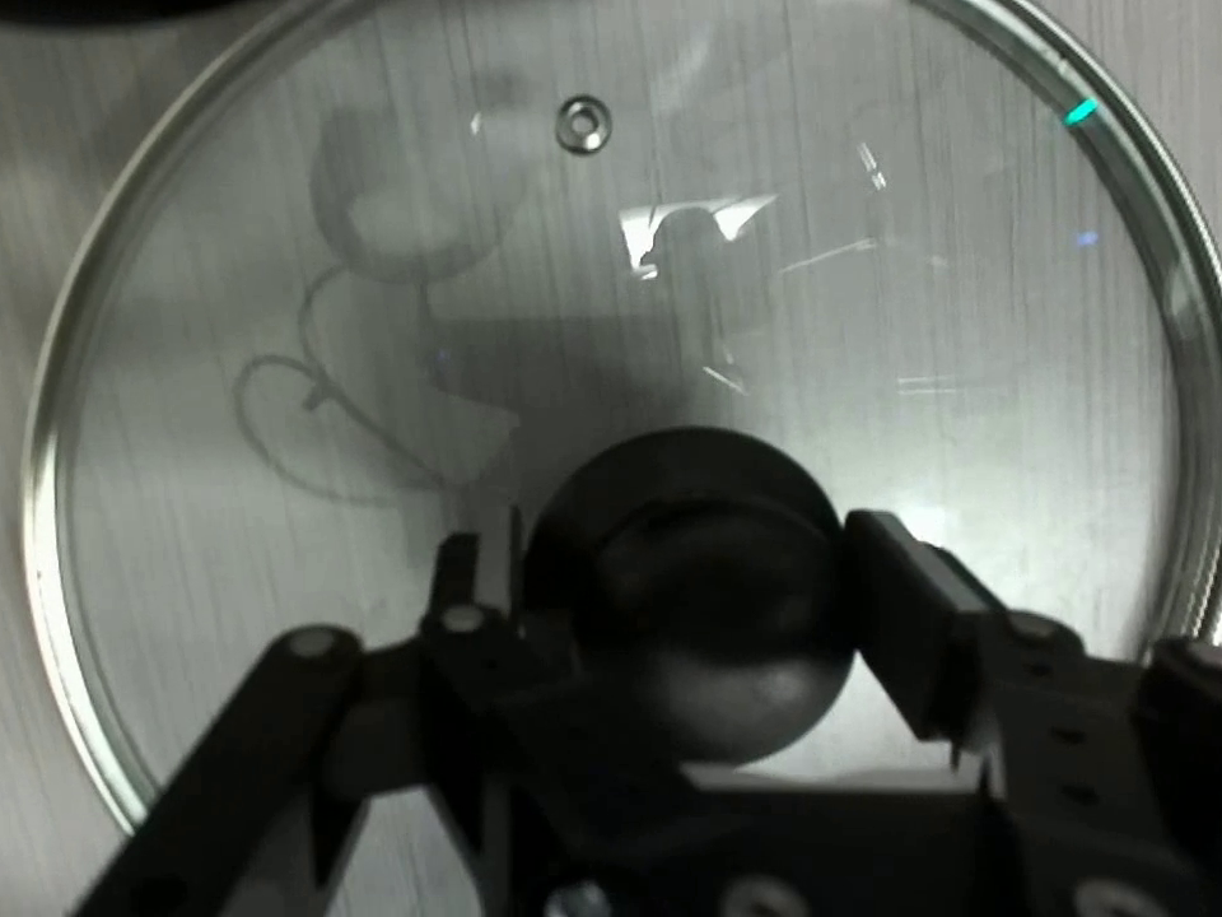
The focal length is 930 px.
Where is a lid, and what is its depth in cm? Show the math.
Position in the image: (503, 233)
Endpoints: (31, 442), (1211, 244)
Apparent size = sqrt((1211 - 31)^2 + (442 - 244)^2) = 1196 px
Actual size ≈ 24.4 cm
Distance from the camera = focal length * actual size / apparent size = 930 * 24.4 / 1196 = 19.0 cm
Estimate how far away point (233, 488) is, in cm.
19.1
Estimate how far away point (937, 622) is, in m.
0.134
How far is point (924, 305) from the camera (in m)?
0.193
